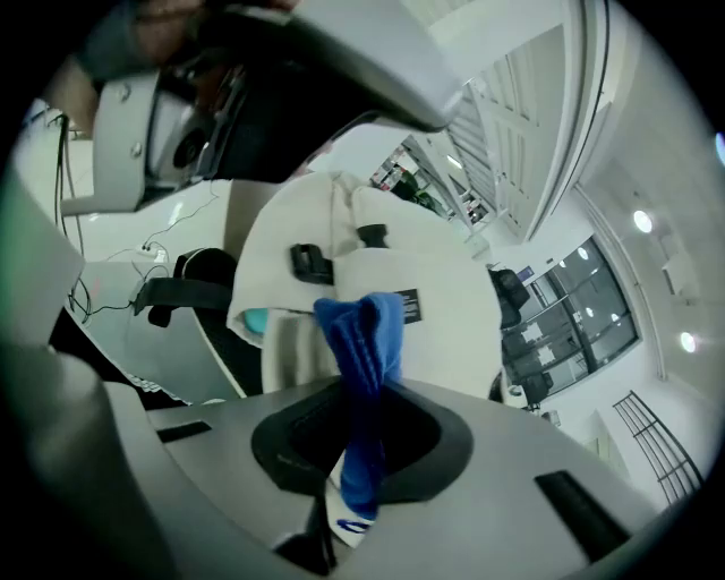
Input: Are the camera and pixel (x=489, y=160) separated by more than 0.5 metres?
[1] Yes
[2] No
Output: 1
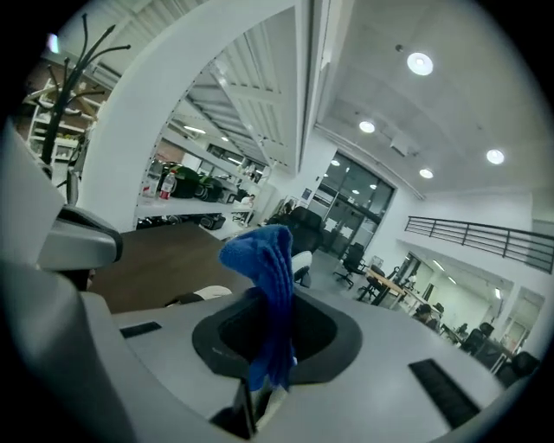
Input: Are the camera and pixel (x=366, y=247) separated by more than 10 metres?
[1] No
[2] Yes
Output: 1
